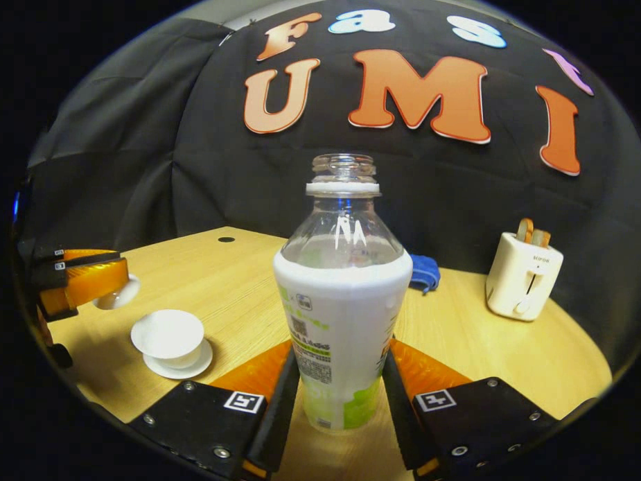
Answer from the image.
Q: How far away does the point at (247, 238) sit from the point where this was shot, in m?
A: I'd say 0.650 m.
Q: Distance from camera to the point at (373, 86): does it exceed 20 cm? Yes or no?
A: yes
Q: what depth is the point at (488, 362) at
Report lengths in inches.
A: Estimated at 7.1 in.
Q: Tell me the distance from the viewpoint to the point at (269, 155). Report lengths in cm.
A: I'd say 60.3 cm.
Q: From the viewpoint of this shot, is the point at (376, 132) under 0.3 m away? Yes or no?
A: no
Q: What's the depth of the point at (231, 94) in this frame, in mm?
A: Depth: 578 mm.
